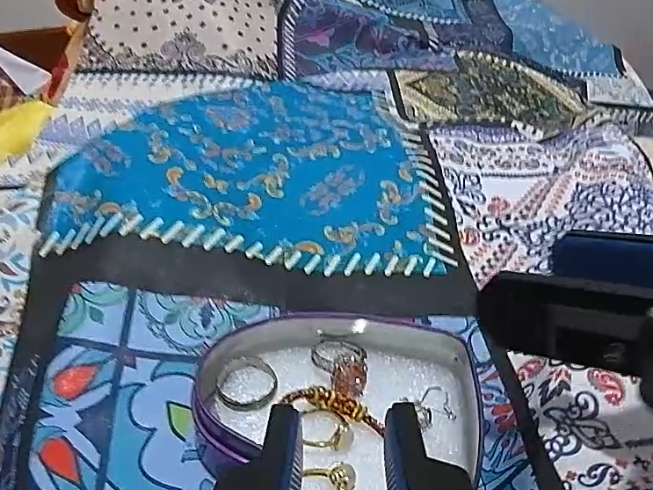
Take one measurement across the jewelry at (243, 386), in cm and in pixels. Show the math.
True size: about 2.1 cm
Edge pixels: (225, 405), (267, 363)
Size in pixels = sqrt((267 - 225)^2 + (405 - 363)^2) = 59 px
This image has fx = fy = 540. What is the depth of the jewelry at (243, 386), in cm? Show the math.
Depth = focal length * true size / size in pixels = 540 * 2.1 / 59 = 19.2 cm
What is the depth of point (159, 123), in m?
0.300
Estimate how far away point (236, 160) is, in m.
0.307
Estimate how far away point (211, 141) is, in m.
0.307
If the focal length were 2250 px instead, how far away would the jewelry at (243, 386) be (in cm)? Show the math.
Depth = focal length * true size / size in pixels = 2250 * 2.1 / 59 = 80.1 cm
